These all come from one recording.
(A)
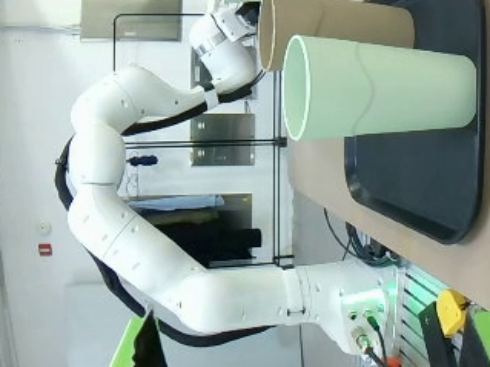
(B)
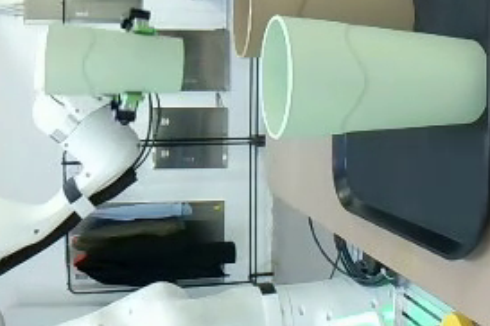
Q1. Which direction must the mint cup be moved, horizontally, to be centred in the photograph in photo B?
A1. Left

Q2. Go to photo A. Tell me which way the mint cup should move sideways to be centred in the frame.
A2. Left

